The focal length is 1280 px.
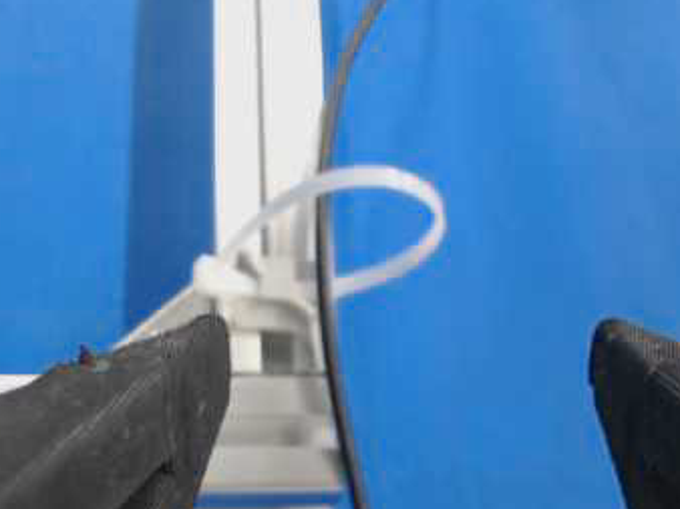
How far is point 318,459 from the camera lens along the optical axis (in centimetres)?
29.4

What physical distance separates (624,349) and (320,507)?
17.8cm

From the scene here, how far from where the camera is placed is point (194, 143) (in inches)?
14.65

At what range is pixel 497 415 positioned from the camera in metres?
0.34

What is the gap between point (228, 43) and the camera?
361mm

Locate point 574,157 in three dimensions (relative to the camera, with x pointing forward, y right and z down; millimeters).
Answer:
(389, 71, -29)

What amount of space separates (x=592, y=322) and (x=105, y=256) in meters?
0.14

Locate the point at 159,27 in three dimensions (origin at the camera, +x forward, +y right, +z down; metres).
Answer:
(0.394, -0.055, -0.069)

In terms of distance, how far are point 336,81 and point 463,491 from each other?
130mm

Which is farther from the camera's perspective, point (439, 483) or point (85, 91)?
point (85, 91)

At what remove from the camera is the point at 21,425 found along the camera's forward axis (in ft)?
0.33

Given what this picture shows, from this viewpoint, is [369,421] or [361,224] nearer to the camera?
[369,421]

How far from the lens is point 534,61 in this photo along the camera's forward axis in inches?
16.12

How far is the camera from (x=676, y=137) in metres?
0.40

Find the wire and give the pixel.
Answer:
(341, 411)

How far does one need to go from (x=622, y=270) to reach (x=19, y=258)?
169 millimetres

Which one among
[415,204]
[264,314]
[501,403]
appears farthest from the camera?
[415,204]

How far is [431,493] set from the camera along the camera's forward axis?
322mm
